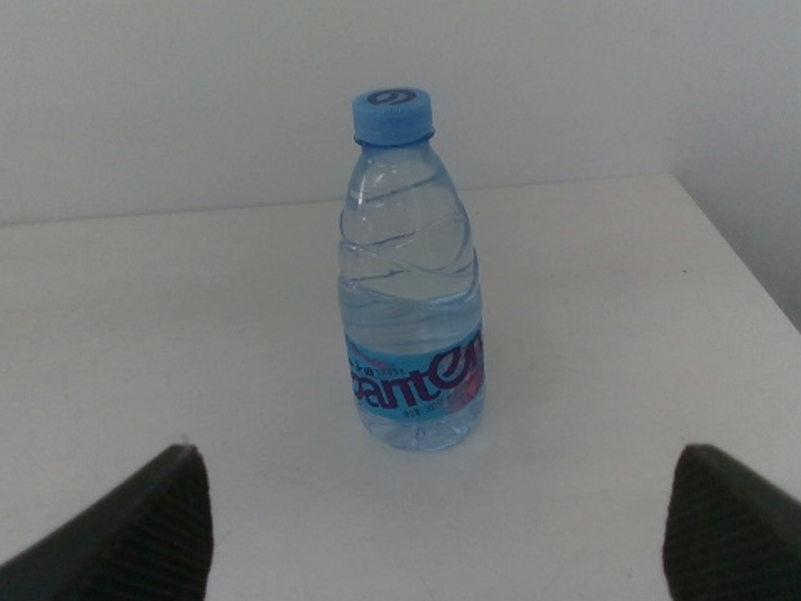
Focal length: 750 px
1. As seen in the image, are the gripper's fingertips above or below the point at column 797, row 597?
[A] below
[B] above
[B] above
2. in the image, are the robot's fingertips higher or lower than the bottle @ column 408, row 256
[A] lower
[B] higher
[A] lower
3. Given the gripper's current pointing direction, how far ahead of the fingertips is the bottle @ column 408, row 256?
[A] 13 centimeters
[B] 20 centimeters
[B] 20 centimeters
